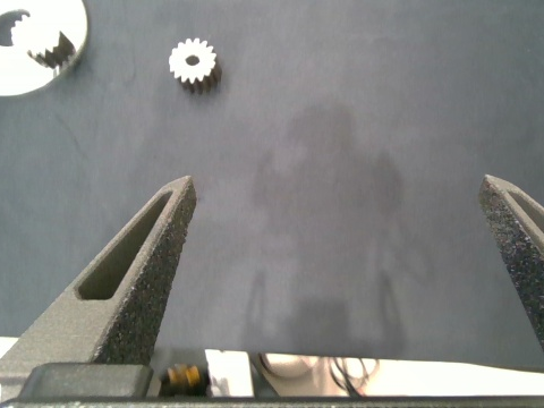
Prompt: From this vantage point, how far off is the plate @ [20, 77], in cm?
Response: 37.2

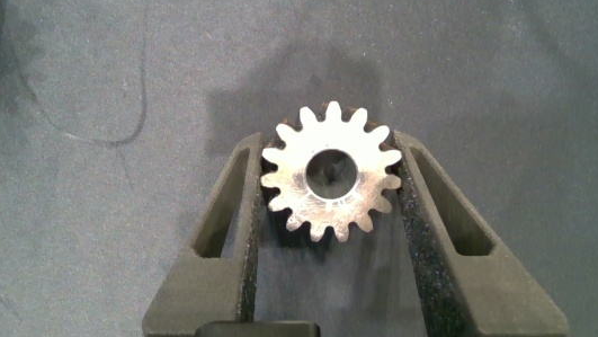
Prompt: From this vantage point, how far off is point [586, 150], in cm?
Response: 13.3

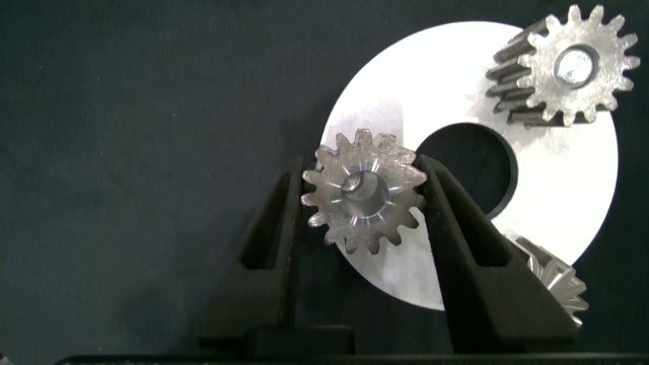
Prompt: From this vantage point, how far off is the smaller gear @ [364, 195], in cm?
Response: 11.0

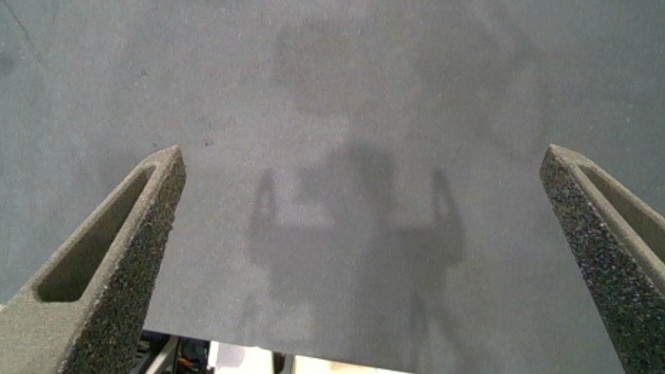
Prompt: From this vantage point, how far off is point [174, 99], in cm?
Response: 28.5

